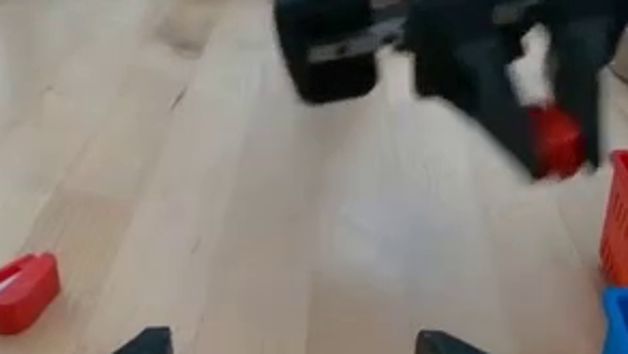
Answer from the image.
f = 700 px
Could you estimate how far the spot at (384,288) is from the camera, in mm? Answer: That's 334 millimetres.
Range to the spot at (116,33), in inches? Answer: I'd estimate 22.0 inches.
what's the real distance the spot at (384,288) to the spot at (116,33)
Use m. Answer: I get 0.341 metres.
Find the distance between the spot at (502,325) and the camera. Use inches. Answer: Close to 12.8 inches.
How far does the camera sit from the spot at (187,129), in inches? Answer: The camera is 17.3 inches from the spot at (187,129).
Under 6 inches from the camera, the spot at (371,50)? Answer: No.
